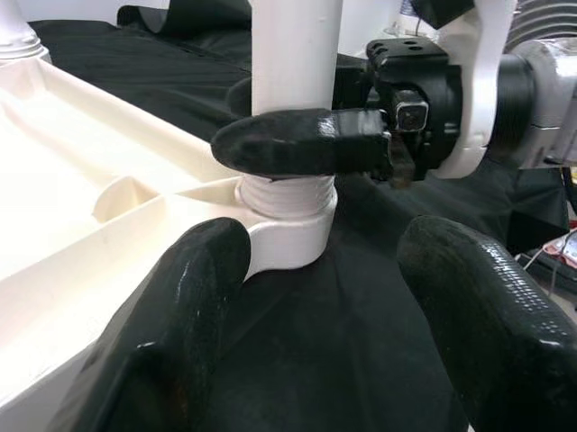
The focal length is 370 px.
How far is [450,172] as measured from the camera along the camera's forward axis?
162 millimetres

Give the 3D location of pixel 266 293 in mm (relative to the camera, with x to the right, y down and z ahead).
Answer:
(-12, 35, 171)

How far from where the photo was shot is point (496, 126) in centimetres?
15.3

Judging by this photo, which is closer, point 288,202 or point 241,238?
point 241,238

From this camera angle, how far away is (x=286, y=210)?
0.532 ft

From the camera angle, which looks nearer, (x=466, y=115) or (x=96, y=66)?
(x=466, y=115)

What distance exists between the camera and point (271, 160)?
0.136 m

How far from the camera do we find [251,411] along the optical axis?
0.422ft

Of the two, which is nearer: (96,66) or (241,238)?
(241,238)

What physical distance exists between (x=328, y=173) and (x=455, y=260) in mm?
77

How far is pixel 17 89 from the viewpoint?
0.295m

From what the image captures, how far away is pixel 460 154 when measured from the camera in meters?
0.150

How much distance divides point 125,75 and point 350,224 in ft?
0.934

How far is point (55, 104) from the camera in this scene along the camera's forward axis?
28.9cm

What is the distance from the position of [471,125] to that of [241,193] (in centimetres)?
10.0

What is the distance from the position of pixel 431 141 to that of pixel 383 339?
0.084 metres

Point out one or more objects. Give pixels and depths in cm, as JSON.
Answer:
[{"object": "corner socket", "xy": [288, 229], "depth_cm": 16.7}, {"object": "leg", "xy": [294, 54], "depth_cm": 13.3}]

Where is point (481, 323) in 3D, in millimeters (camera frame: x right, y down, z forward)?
(33, 18, 63)
